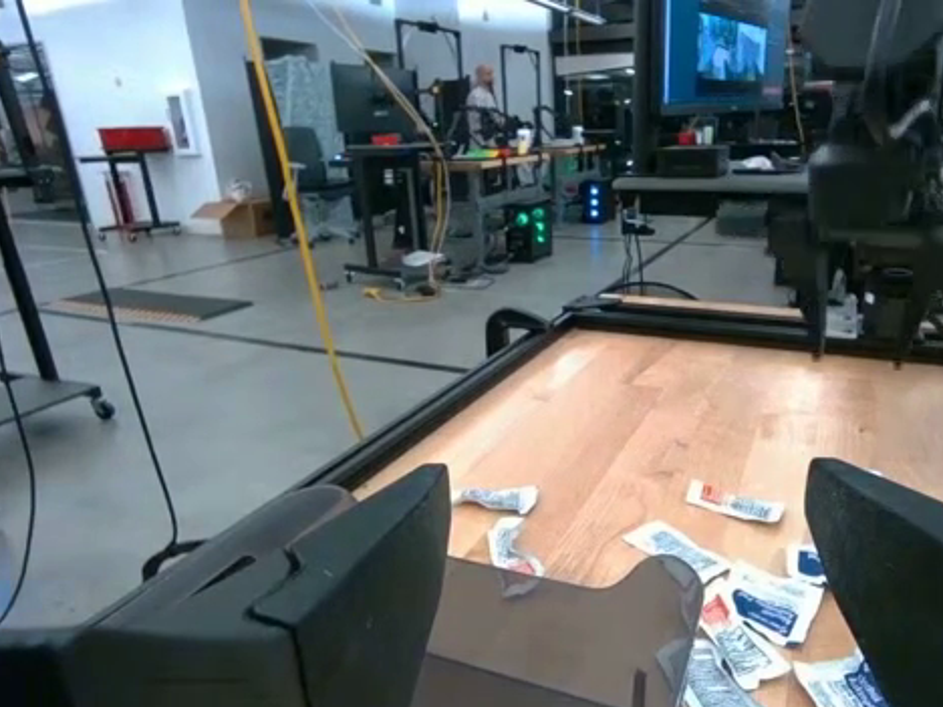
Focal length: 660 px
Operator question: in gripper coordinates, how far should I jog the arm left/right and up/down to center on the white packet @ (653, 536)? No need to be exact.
0.04 metres right; 0.18 metres down

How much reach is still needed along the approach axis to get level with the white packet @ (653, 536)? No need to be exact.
0.25 metres

